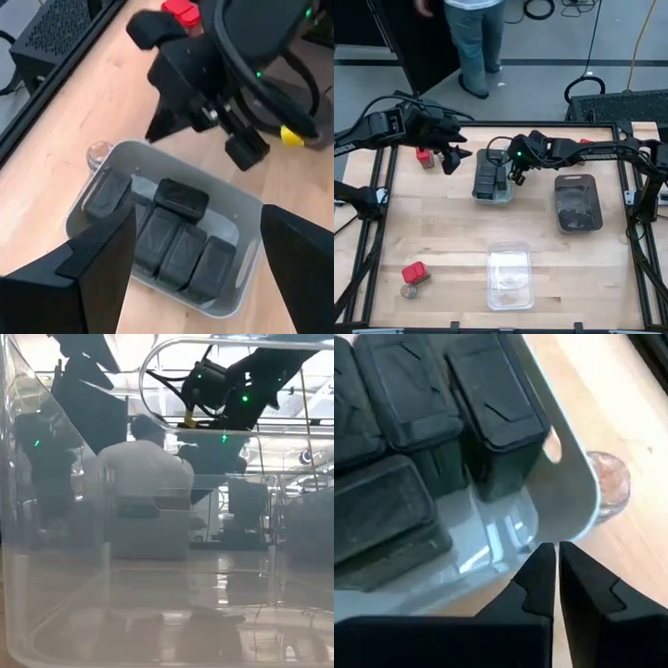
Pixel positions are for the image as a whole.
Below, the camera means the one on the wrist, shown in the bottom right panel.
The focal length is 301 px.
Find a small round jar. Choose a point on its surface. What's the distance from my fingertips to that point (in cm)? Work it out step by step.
Where the fingertips would meet: pixel (555, 553), depth ≈ 10.9 cm
Small round jar: pixel (607, 483), depth ≈ 15.6 cm
Forward = object depth - fingertip depth = 15.6 - 10.9 = 4.7 cm
Right of the fingertips ≈ 3.2 cm
Down from the fingertips ≈ -2.8 cm
Total distance = sqrt(forward^2 + right^2 + down^2) = sqrt(4.7^2 + 3.2^2 + (-2.8)^2) = 6.3 cm
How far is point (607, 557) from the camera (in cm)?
20.8
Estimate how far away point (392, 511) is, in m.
0.108
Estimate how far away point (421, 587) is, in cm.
17.9
